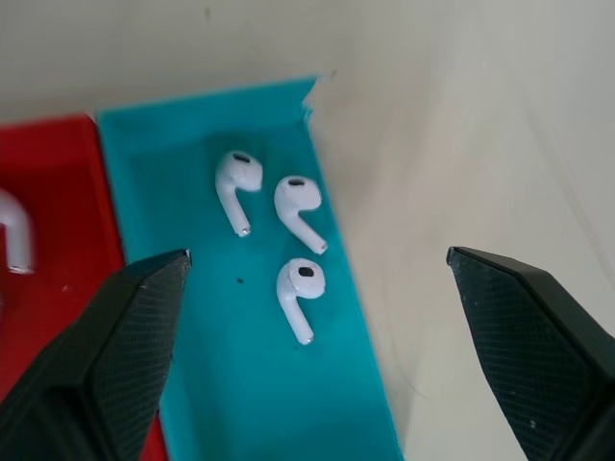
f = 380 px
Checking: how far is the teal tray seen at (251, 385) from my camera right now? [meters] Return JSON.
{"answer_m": 0.154}
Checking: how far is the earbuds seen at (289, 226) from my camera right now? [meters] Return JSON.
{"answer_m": 0.163}
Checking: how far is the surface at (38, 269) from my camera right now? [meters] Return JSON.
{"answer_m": 0.146}
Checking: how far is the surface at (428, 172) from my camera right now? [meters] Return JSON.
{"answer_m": 0.190}
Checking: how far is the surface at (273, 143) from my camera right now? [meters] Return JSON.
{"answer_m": 0.173}
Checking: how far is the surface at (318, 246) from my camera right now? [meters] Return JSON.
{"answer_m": 0.163}
